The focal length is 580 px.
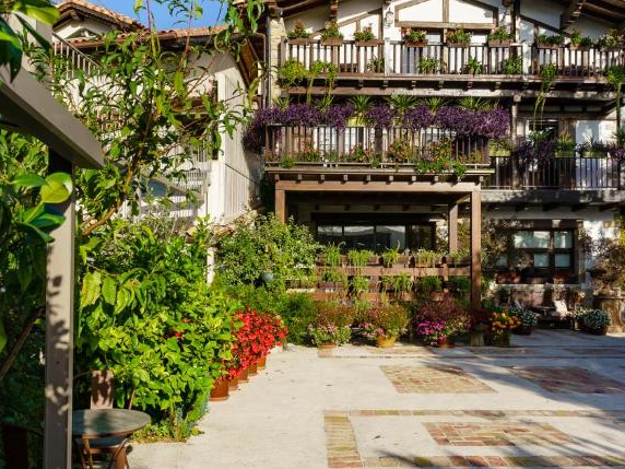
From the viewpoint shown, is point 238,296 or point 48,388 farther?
point 238,296

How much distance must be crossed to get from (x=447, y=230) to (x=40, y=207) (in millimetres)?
15480

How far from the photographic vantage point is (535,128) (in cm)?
1657

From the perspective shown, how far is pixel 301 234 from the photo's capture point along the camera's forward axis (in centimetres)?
1271

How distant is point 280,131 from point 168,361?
9.18m

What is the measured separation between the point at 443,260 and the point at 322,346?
3.33 metres

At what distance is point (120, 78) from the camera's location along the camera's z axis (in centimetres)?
351

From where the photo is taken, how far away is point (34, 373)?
13.4 feet

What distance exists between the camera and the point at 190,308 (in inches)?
207

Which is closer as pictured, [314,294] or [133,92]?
[133,92]

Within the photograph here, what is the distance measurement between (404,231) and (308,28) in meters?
6.44

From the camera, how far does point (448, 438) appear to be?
18.3 feet

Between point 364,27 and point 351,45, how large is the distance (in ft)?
4.06

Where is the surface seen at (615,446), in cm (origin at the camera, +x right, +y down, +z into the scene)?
(279, 195, 540)

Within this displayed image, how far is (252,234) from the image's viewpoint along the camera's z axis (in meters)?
12.0

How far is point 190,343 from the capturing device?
521 cm

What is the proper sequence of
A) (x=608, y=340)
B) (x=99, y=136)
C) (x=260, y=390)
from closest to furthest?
(x=99, y=136) < (x=260, y=390) < (x=608, y=340)

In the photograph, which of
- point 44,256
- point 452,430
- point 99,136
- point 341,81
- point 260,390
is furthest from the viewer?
point 341,81

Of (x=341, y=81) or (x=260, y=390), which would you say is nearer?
(x=260, y=390)

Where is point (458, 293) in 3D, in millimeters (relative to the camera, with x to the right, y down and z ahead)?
(3123, 1262, 12528)

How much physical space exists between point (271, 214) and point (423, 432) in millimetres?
8327

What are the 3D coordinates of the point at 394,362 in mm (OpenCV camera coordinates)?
(1393, 2158, 9869)

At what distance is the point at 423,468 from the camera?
4771mm
